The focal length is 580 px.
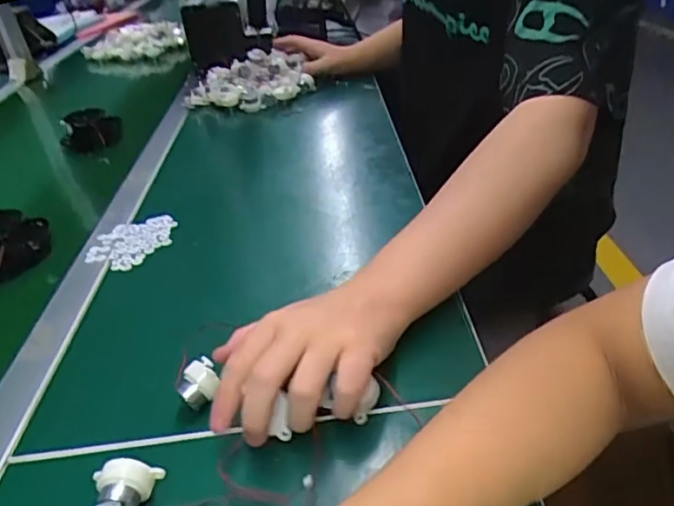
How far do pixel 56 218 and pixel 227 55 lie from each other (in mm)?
812

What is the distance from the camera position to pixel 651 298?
1.078 feet

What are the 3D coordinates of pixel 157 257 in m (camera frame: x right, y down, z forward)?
(-0.189, 0.005, 0.625)

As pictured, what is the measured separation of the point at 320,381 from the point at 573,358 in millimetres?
163

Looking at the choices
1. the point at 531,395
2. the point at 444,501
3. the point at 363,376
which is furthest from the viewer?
the point at 363,376

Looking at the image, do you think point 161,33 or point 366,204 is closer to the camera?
point 366,204

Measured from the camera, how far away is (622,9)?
1.922 ft

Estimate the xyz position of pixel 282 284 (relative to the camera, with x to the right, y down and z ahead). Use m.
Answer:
(-0.055, 0.033, 0.598)

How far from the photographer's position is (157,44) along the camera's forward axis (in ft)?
4.287

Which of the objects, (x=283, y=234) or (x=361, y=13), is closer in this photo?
(x=283, y=234)

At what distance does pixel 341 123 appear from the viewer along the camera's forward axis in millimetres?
864

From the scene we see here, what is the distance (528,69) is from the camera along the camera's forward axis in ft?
1.726

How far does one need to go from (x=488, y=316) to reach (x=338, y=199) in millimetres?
463

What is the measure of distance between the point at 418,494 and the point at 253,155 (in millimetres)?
685

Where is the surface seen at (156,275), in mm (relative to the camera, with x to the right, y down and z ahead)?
(-185, 23, 610)

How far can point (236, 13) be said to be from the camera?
1010 millimetres

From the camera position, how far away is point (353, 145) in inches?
31.43

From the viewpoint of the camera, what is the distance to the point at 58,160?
1464mm

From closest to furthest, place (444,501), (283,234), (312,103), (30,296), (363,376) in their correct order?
(444,501)
(363,376)
(283,234)
(312,103)
(30,296)

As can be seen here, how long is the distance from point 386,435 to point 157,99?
45.64 inches

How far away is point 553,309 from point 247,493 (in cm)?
81.6

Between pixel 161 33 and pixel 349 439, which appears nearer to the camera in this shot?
pixel 349 439

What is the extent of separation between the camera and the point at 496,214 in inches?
19.63
